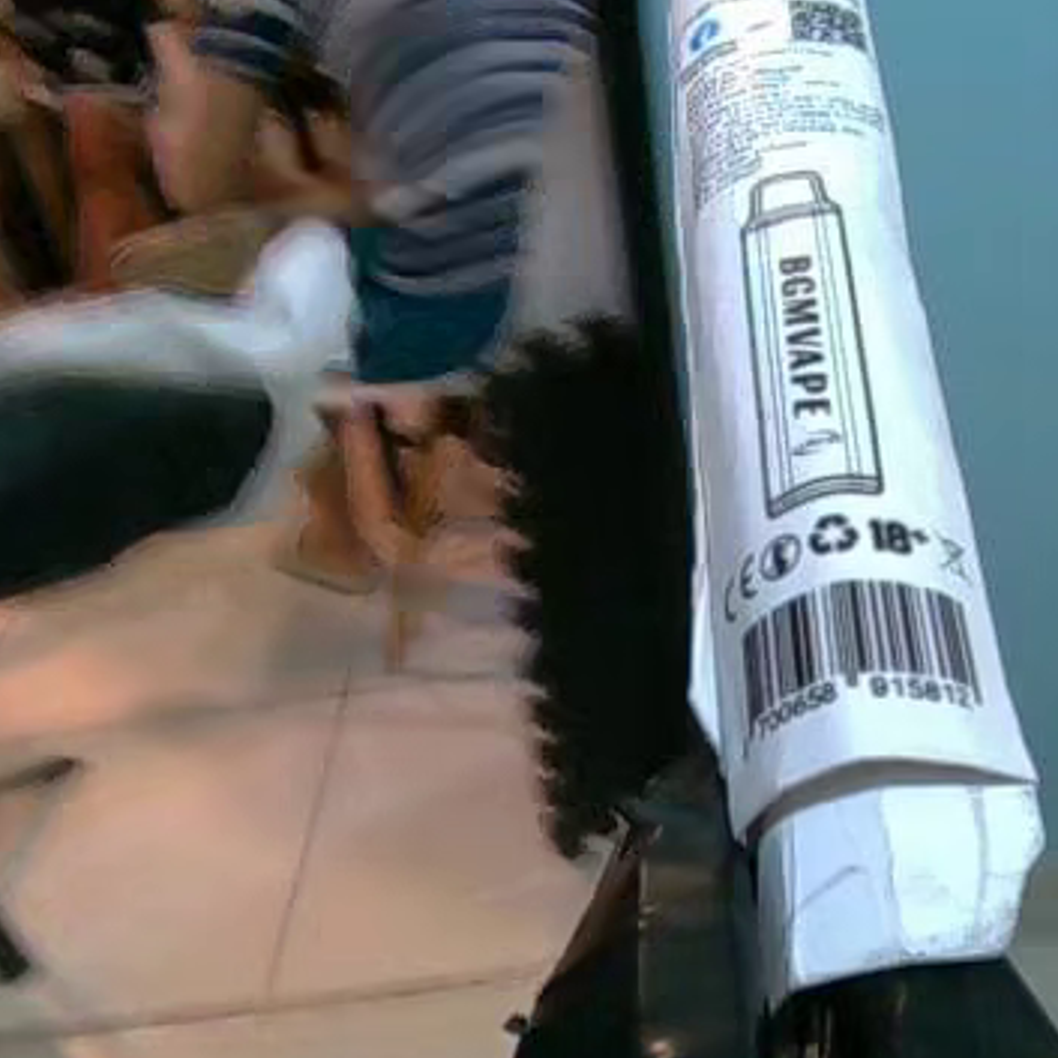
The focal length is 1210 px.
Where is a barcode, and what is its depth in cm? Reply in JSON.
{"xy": [849, 630], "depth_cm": 8.0}
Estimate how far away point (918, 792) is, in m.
0.074
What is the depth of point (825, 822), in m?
0.073
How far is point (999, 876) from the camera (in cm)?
7.2
